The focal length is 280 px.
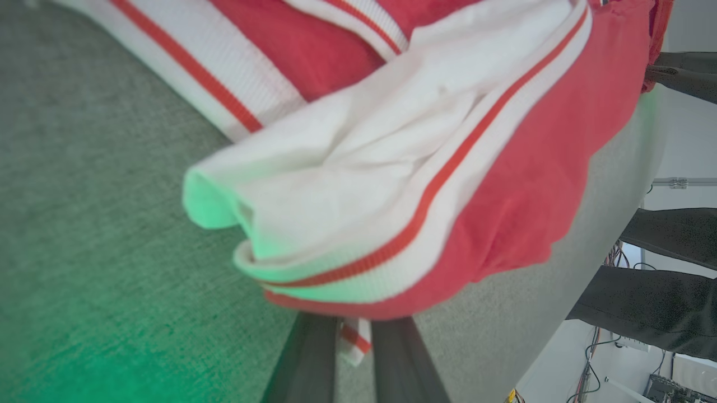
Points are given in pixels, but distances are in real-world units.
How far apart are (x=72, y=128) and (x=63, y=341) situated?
0.159ft

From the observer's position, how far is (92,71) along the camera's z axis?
5.6cm

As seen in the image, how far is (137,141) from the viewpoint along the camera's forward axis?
0.202ft

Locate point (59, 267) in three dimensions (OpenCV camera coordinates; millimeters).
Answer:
(-65, 17, 56)

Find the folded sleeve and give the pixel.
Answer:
(359, 184)

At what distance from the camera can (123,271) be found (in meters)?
0.062

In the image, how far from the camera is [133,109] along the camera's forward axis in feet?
0.200

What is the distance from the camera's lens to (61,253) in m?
0.056

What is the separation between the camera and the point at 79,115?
56 mm

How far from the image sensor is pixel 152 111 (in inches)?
2.48

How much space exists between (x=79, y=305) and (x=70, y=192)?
0.026 m

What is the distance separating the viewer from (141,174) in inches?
2.46

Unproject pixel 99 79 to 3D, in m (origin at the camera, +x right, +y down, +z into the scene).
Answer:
(-0.056, -0.024, 0.057)
